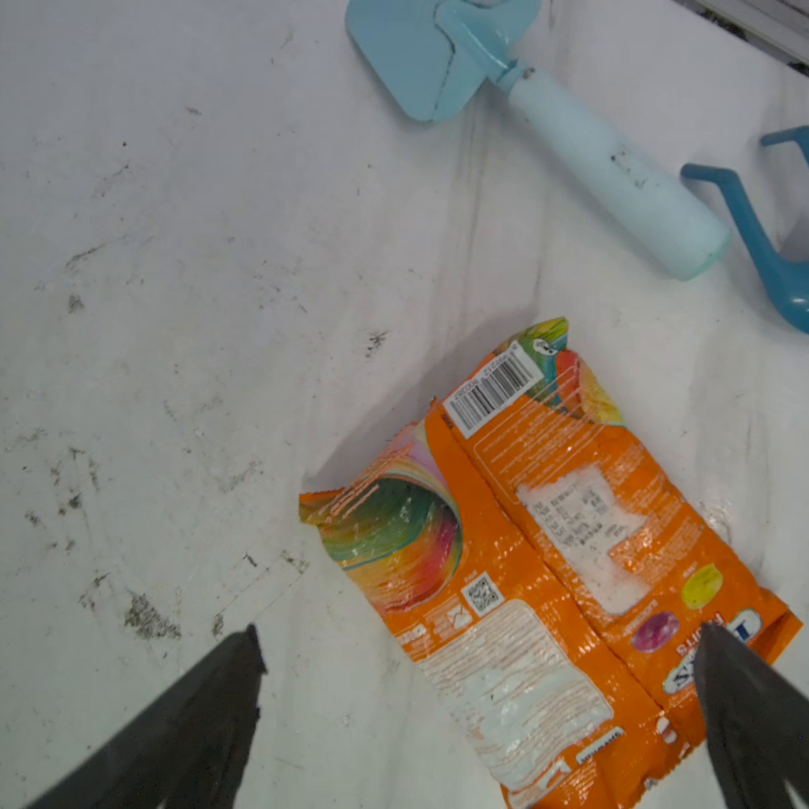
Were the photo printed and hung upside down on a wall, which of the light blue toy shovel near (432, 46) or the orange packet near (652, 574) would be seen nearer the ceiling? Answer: the orange packet
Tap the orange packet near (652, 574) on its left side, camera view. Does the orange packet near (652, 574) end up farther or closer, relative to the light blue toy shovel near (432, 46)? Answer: farther
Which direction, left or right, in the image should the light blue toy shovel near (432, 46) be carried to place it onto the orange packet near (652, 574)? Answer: right
